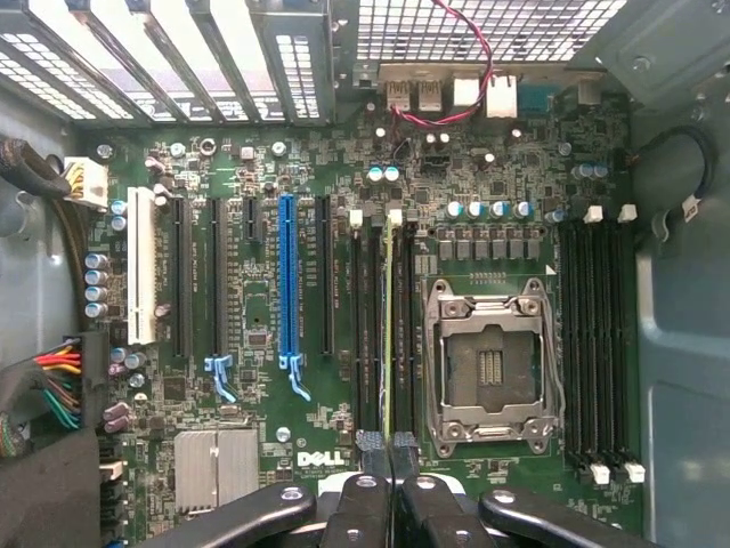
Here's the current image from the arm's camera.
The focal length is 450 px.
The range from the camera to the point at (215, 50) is 183 millimeters.
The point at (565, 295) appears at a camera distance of 270 millimeters.
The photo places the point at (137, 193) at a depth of 249 millimeters.
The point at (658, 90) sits 214 millimeters from the camera.
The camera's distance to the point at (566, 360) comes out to 268 millimeters.
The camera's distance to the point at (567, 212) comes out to 268 millimeters.
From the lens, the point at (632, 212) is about 256 millimeters away.
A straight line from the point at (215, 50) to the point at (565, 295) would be 227 millimeters long.
